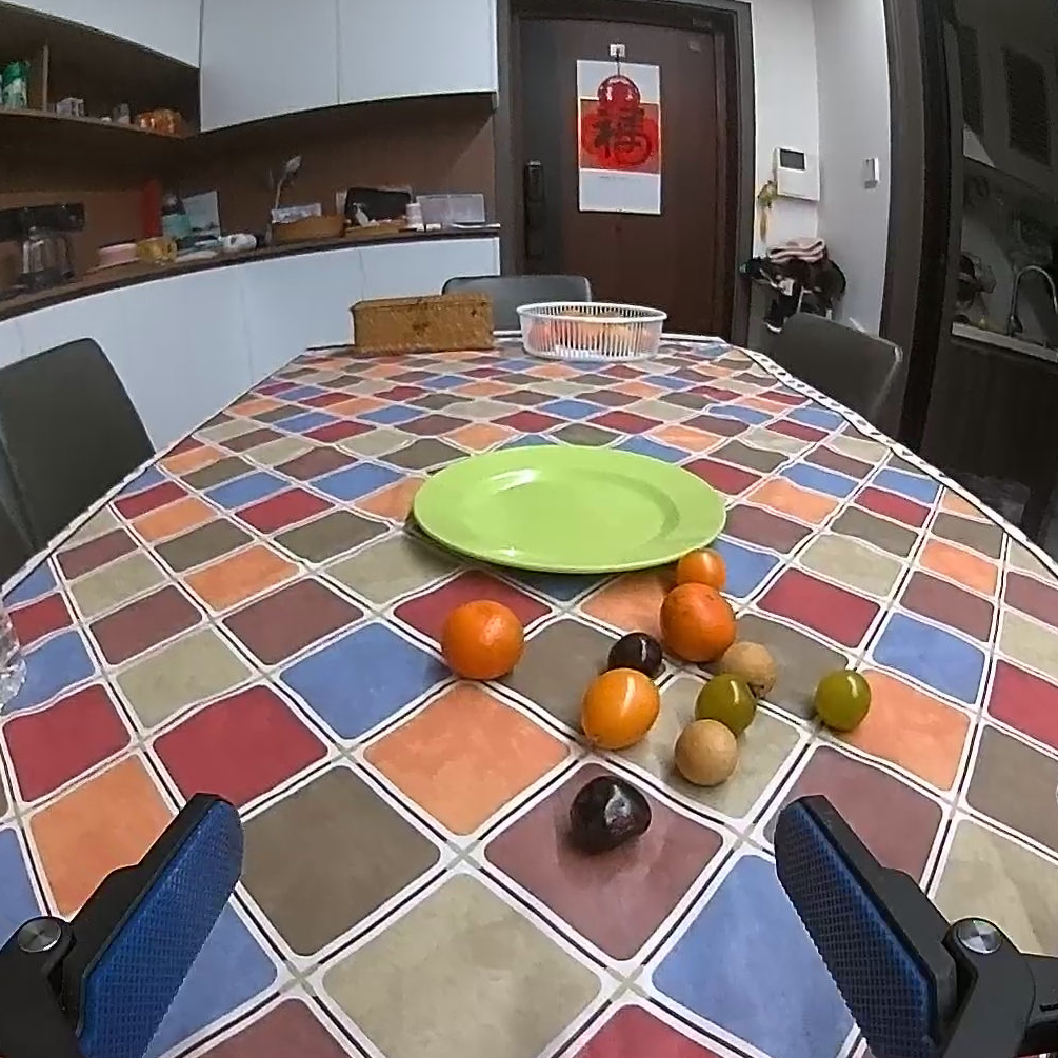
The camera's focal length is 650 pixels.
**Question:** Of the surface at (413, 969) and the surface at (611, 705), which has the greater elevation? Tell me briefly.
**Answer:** The one that's higher is the surface at (611, 705).

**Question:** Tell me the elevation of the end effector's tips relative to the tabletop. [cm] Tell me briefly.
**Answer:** To bring its tips level with the tabletop, the hand must descend 9.8cm.

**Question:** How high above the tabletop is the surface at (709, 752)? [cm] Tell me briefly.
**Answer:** Measured up from the tabletop, the surface at (709, 752) is at 1.9cm.

